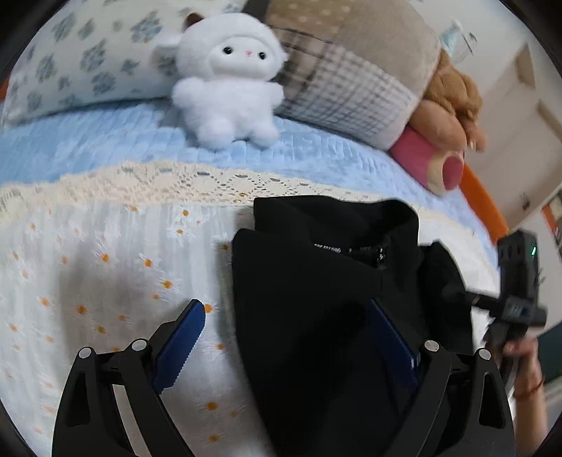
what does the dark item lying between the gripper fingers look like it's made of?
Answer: It looks like soft black fabric.
Estimate depth: the black garment at (315, 281).
Answer: It's about 118 millimeters away.
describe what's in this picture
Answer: A gripper with two blue-tipped fingers is over a black garment on a bed with floral bedding, with pillows and plush toys behind it and another gripper at the right edge.
What depth would a depth sensor at the camera report for point (456, 156)?
Answer: That's 400 millimeters.
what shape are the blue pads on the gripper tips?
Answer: They're elongated ovals with rounded ends.
